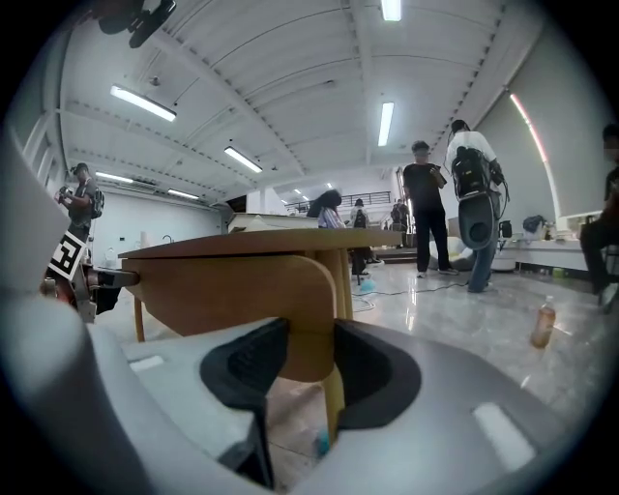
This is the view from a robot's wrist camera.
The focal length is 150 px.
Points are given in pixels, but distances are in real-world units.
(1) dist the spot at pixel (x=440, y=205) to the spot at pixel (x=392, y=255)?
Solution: Somewhere around 188cm.
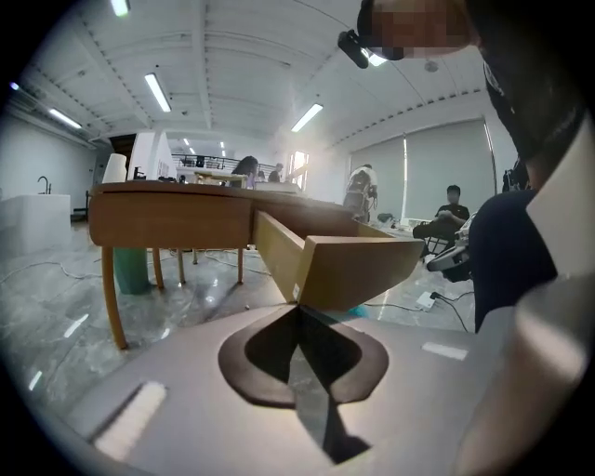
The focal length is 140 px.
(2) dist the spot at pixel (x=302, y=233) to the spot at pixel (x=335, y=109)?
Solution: Somewhere around 360cm.
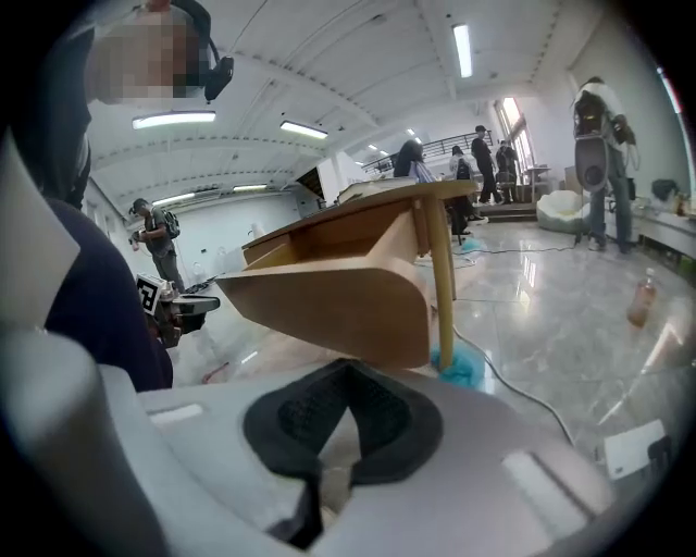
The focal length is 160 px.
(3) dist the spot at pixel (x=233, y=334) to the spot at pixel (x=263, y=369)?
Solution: Somewhere around 52cm.
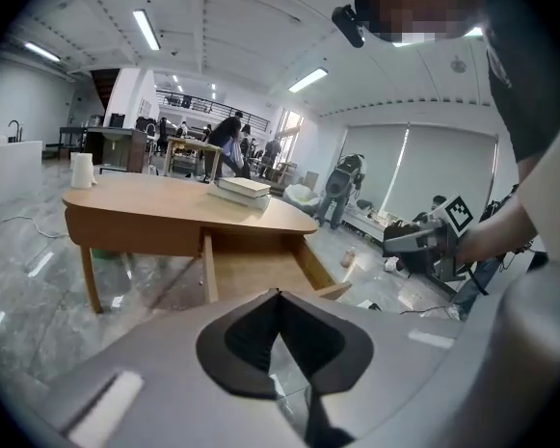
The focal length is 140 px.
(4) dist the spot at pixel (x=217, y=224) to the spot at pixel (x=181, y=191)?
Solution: Somewhere around 29cm.
